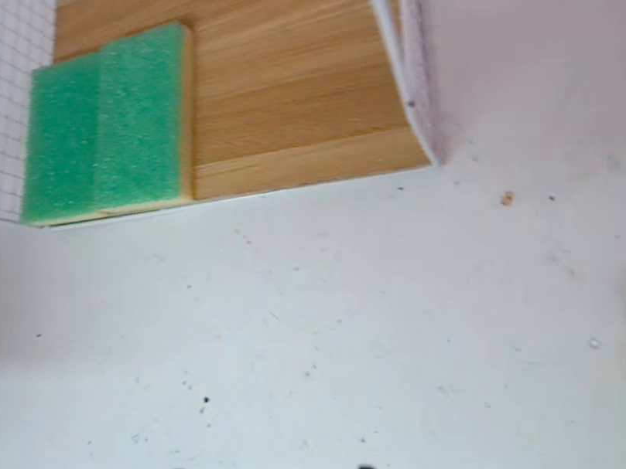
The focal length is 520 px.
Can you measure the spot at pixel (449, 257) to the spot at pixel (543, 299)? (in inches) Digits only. 1.9
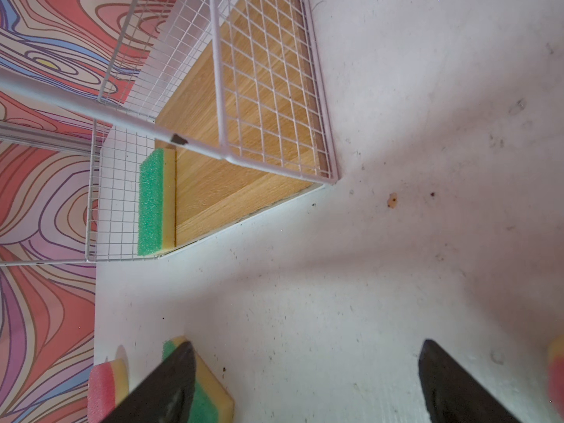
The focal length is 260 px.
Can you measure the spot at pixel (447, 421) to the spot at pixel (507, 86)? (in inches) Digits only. 4.8
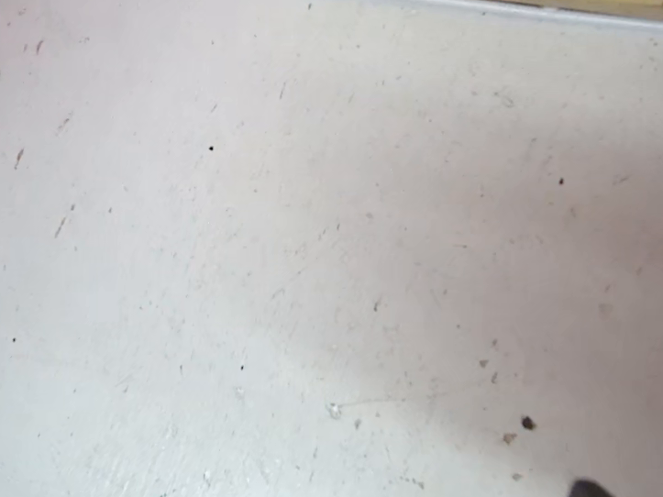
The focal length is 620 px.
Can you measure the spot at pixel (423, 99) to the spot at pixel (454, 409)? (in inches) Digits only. 3.9
